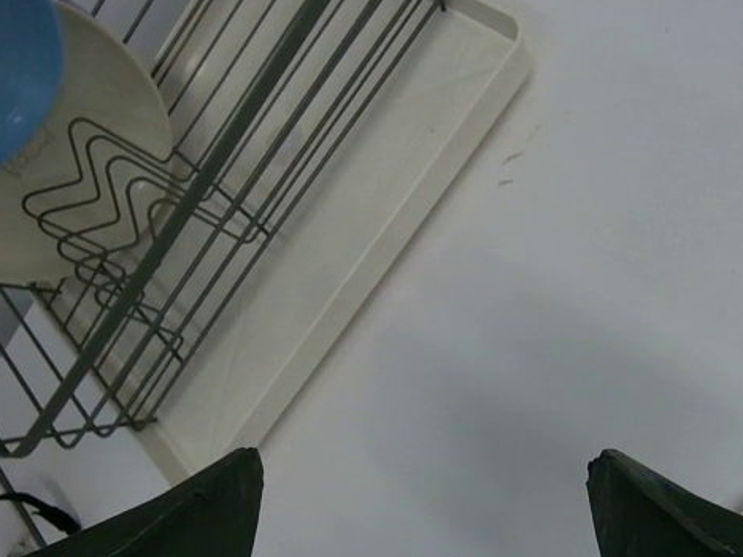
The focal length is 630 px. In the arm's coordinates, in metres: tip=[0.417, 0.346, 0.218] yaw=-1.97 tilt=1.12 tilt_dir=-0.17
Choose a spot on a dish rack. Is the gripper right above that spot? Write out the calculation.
Dish rack: pixel (316, 70)
Where the gripper would land: (603, 487)
Offset right in the picture ≈ -0.180 m
Offset up in the picture ≈ 0.303 m
Picture right, in the arm's axes = (cos(yaw), sin(yaw)) = (cos(-1.97), sin(-1.97)) = (-0.389, -0.921)
Picture up, in the arm's axes = (-sin(yaw), cos(yaw)) = (0.921, -0.389)
Move = offset right · picture right + offset up · picture up = -0.180 · (-0.389, -0.921) + 0.303 · (0.921, -0.389) = (0.349, 0.048) m
Goal = tip + move = (0.417, 0.346) + (0.349, 0.048) = (0.766, 0.394) m
Length of the move = √(0.349² + 0.048²) = 0.352 m
Lined up (within 0.02 m)? 0.352 ≥ 0.02, so no
